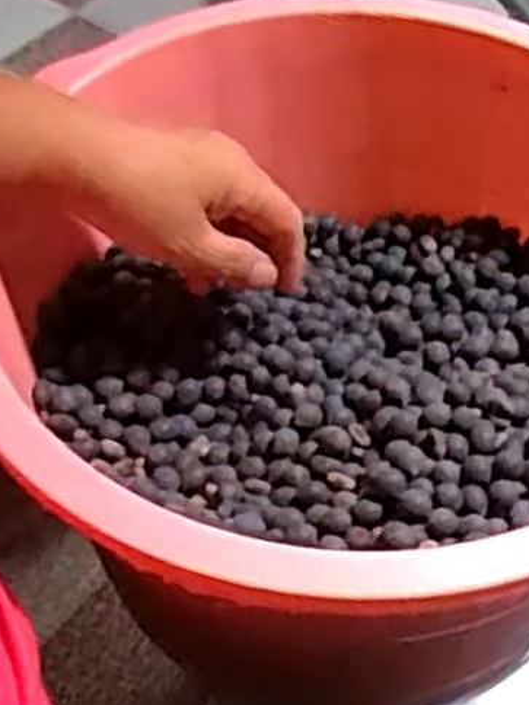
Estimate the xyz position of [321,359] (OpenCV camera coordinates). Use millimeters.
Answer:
(30, 4, 567)

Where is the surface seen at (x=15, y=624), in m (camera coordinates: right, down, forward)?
(-0.093, 0.103, 0.414)

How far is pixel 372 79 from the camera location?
617 millimetres

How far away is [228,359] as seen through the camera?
572 mm

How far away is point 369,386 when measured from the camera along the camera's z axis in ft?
1.785

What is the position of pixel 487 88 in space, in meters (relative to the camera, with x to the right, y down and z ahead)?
(0.121, -0.142, 0.588)

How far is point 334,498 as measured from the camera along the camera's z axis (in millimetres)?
494

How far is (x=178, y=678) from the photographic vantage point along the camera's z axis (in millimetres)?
835

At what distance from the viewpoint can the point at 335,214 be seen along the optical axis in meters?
0.674

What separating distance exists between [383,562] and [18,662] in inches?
5.59

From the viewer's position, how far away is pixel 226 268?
52.2 centimetres

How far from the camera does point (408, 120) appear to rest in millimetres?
624

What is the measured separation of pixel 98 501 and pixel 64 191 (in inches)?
5.97

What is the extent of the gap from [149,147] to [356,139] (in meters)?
0.192

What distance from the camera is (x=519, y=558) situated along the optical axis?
0.379m
